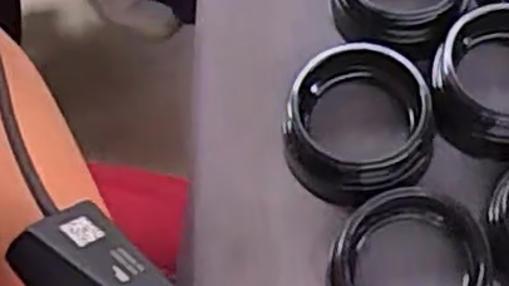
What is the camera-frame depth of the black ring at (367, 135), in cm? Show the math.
Edge pixels: (354, 44), (354, 208)
Actual size across the view: about 7.2 cm
Size in pixels = 208 - 44 = 164 px
Focal length: about 830 px
Distance from the camera = focal length * actual size / size in pixels = 830 * 7.2 / 164 = 36.4 cm
